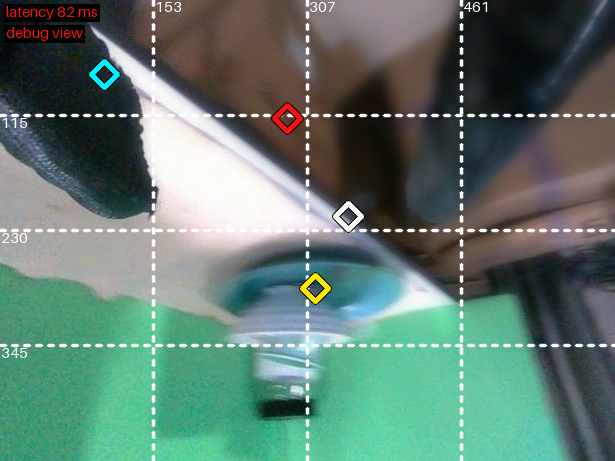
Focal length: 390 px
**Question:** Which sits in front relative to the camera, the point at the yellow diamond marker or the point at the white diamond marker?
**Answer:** point at the white diamond marker

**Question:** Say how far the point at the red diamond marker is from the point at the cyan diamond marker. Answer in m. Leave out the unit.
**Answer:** 0.563

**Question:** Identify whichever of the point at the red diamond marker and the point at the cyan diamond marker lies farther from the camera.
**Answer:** point at the red diamond marker

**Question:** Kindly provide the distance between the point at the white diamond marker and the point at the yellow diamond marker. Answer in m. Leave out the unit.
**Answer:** 0.150

